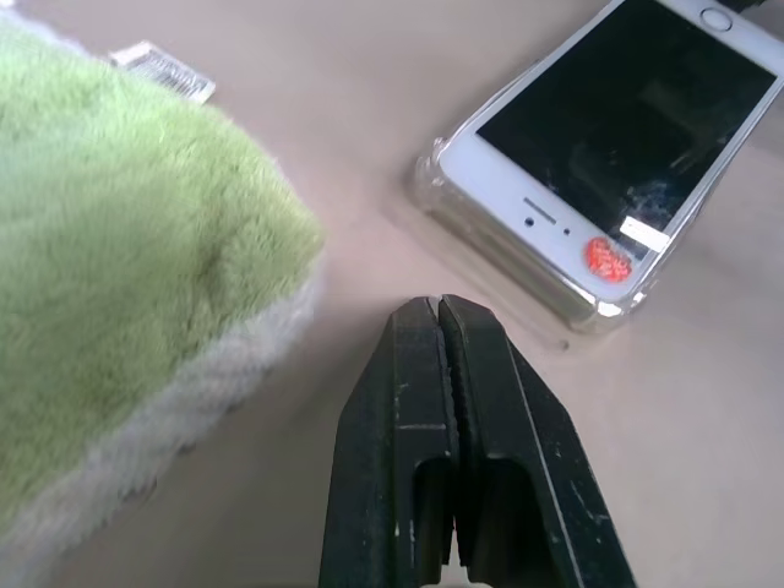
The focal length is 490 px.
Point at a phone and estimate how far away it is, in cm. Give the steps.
Pixel: (581, 172)
Edges: (536, 65), (701, 205)
Apparent size = sqrt((701 - 536)^2 + (205 - 65)^2) = 216 px
Real size ≈ 5.7 cm
Distance from the camera = focal length * real size / apparent size = 490 * 5.7 / 216 = 12.9 cm
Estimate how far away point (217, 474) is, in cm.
8.1
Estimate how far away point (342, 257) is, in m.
0.105
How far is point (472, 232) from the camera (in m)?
0.114
